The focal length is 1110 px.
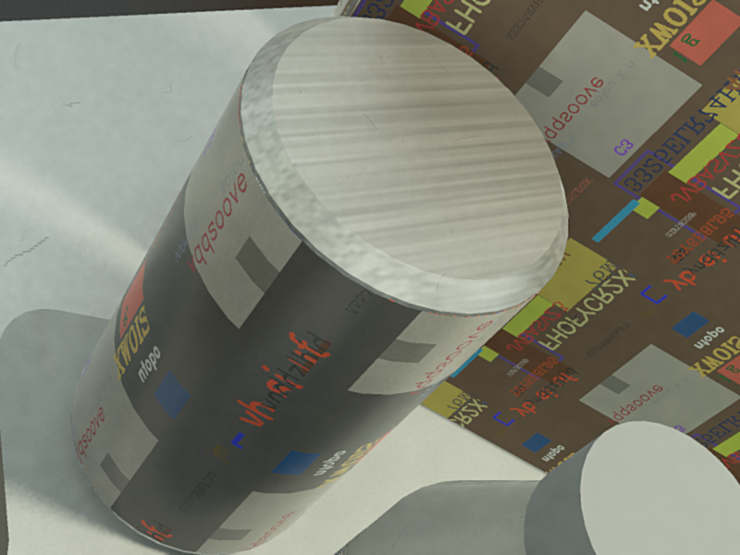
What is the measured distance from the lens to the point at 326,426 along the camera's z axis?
0.699ft

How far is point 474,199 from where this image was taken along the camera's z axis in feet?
0.637

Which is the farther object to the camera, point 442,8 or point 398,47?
point 442,8

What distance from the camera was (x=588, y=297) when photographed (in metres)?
0.274

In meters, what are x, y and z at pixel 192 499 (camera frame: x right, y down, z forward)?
(-0.038, 0.048, 0.241)

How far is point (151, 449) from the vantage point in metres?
0.235

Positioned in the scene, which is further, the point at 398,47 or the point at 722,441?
the point at 722,441

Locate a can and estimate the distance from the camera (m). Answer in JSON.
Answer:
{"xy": [314, 280], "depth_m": 0.181}

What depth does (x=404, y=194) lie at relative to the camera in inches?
7.35

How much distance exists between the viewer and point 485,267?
0.186 metres

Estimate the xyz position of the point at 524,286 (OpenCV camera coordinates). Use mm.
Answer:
(27, 2, 191)

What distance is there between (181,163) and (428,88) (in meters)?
0.144

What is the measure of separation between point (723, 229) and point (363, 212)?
10.5 centimetres

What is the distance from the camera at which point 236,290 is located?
0.194 m

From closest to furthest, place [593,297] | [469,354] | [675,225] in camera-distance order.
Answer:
[469,354] < [675,225] < [593,297]

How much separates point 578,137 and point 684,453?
0.347 ft

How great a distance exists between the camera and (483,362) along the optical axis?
302 millimetres

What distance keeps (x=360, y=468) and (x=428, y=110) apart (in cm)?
13.0
